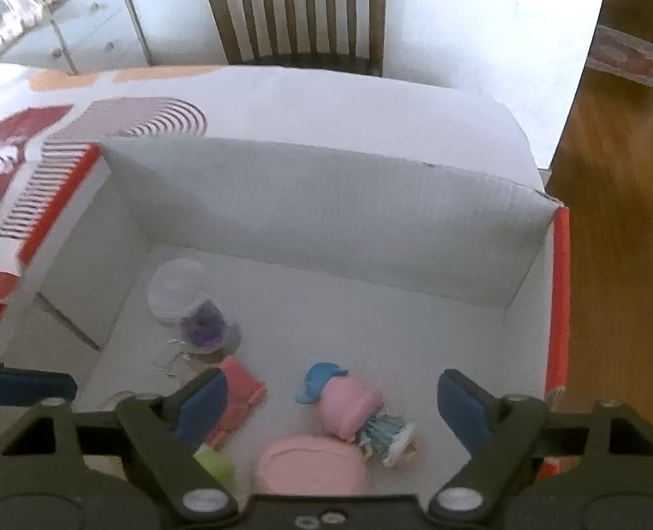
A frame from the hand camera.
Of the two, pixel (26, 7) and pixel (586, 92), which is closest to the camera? pixel (26, 7)
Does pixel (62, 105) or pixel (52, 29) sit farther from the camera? pixel (52, 29)
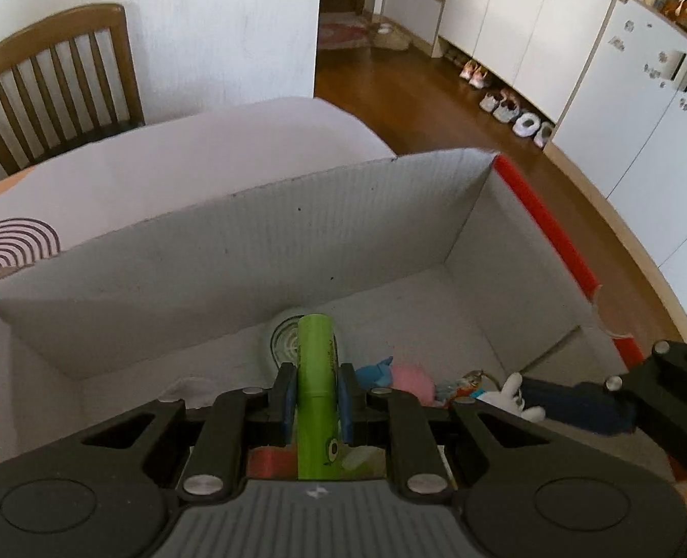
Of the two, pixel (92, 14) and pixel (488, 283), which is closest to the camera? pixel (488, 283)
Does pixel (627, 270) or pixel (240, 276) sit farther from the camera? pixel (627, 270)
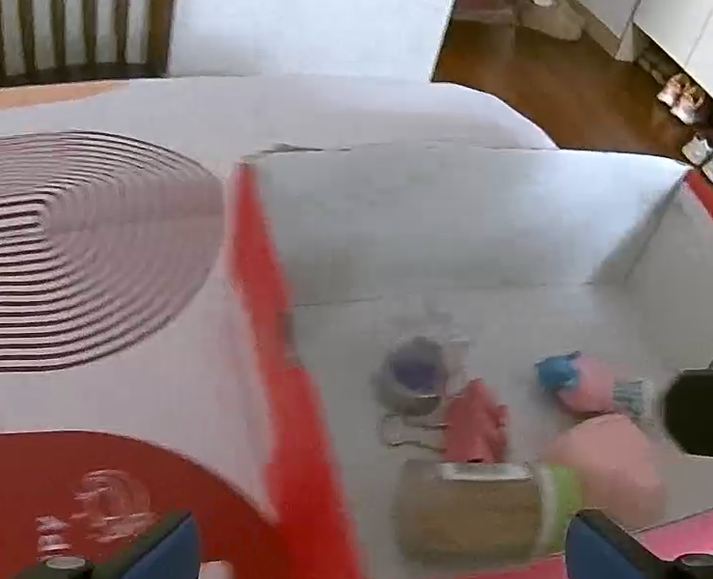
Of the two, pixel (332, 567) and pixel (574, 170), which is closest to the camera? pixel (332, 567)
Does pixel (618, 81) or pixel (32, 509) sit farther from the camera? pixel (618, 81)
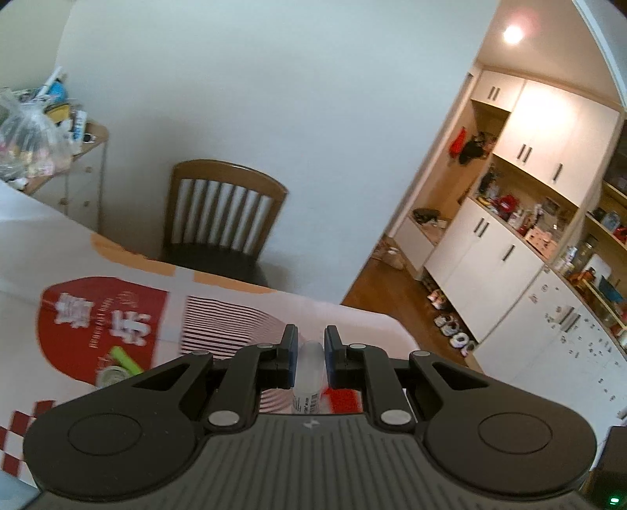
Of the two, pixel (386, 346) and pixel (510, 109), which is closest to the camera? pixel (386, 346)
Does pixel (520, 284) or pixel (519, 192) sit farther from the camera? pixel (519, 192)
